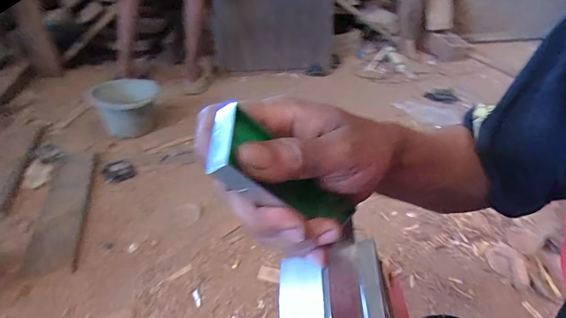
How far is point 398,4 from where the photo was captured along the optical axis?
2.190 metres

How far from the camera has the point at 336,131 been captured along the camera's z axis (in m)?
0.188

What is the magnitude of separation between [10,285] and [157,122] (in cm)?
91.4

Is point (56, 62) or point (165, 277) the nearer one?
point (165, 277)

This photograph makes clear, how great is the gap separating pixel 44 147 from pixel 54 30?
0.914m

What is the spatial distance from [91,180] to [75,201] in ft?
0.337

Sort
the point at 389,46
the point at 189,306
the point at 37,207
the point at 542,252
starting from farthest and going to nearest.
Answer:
the point at 389,46 → the point at 37,207 → the point at 542,252 → the point at 189,306

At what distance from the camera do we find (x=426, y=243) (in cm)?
88.2

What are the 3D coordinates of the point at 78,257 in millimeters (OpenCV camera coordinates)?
(-517, 249, 867)

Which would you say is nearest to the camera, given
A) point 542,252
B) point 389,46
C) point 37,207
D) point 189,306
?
point 189,306

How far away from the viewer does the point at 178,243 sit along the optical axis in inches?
35.37

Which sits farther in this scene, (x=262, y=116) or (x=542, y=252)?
(x=542, y=252)

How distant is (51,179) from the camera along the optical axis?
114.0 cm

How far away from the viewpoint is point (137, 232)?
0.931 metres

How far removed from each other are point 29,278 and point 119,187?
37.1cm

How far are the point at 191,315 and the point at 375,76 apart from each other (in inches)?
65.15

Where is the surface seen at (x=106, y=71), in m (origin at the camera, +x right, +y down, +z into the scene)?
(-1.092, -0.543, 2.125)

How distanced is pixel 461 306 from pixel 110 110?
1403mm

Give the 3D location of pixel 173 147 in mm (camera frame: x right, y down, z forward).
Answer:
(-418, -45, 1308)

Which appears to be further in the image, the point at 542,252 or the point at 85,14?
the point at 85,14

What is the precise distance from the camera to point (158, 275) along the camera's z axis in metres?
0.819

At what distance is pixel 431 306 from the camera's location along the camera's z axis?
2.441 ft

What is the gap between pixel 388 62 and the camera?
218.0 cm
